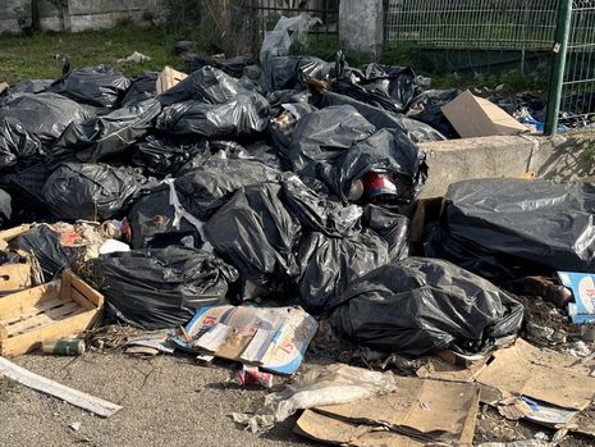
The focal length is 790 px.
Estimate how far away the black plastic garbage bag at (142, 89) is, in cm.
606.4
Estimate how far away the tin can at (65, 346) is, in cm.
377.9
